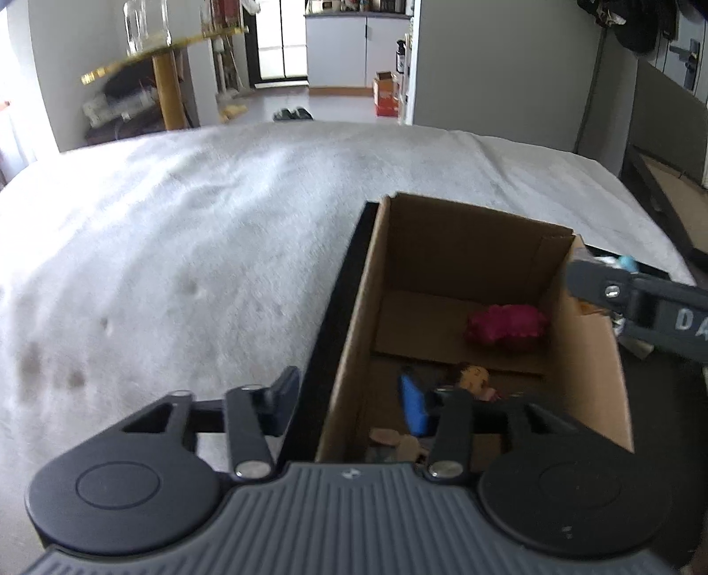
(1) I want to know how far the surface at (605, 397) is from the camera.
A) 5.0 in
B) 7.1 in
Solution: A
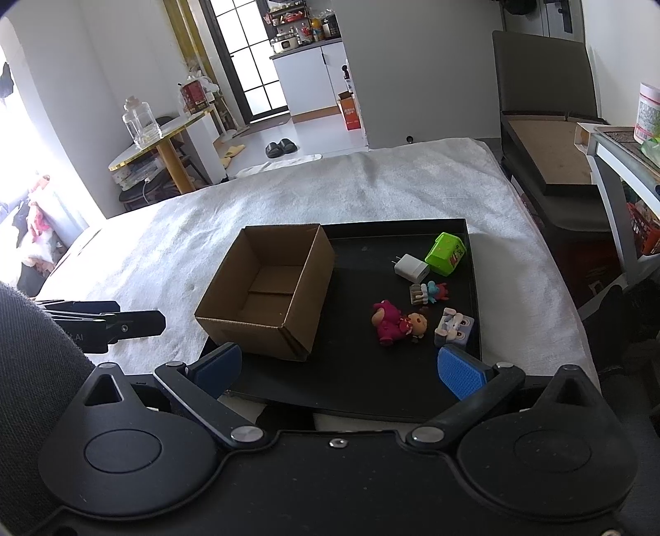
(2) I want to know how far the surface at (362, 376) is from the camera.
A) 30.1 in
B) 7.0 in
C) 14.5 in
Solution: C
